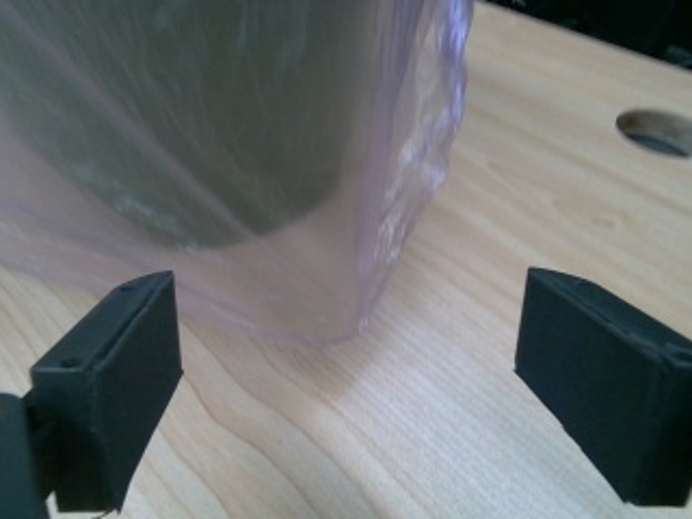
> distance from camera to the point at column 390, row 377?
[1] 0.117 m
[2] 0.169 m
[3] 0.056 m
[4] 0.081 m
[2]
> What distance separates the point at column 241, row 243 from the point at column 87, row 474?
[1] 0.140 m
[2] 0.301 m
[1]
> How far back from the lens is the point at column 241, row 243?
[1] 0.292 m
[2] 0.429 m
[3] 0.198 m
[3]
> Quick one: depth of the point at column 327, row 260?
[1] 0.367 m
[2] 0.199 m
[2]
> Give the depth of the point at column 87, row 474 relative to the camera.
[1] 0.112 m
[2] 0.063 m
[3] 0.036 m
[2]
> How far does the camera sit from the point at column 682, row 353?
[1] 0.069 m
[2] 0.111 m
[1]
> What's the distance from my viewpoint to the point at column 444, row 303?
[1] 0.193 m
[2] 0.402 m
[3] 0.093 m
[1]
